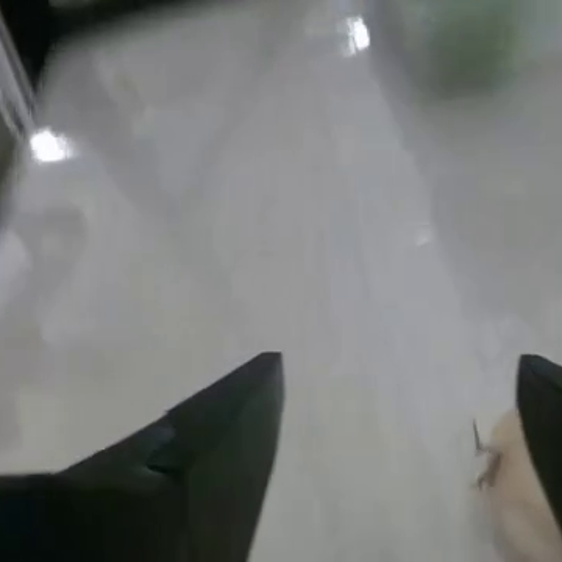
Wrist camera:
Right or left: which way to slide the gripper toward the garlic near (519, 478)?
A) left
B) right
B
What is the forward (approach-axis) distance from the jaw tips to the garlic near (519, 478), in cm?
1.0 cm.
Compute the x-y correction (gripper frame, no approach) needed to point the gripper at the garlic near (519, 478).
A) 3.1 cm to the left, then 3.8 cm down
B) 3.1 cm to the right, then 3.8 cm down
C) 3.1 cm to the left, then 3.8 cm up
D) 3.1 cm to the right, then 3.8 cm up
B
